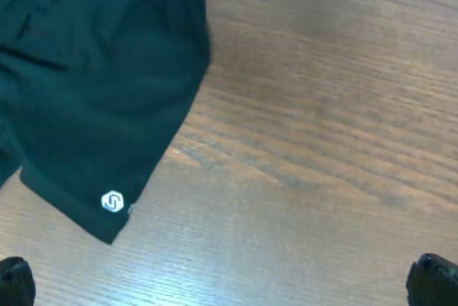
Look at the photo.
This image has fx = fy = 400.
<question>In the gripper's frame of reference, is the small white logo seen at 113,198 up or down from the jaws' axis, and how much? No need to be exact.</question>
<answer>It's 0.13 m down.</answer>
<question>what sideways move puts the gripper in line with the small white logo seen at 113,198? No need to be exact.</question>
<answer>0.09 m to the left.</answer>
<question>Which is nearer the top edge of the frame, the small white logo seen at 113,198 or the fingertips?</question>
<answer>The small white logo seen at 113,198 is closer to the top edge than the fingertips.</answer>
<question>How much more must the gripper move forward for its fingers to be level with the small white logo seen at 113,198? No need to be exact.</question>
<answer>Something like 0.21 m.</answer>
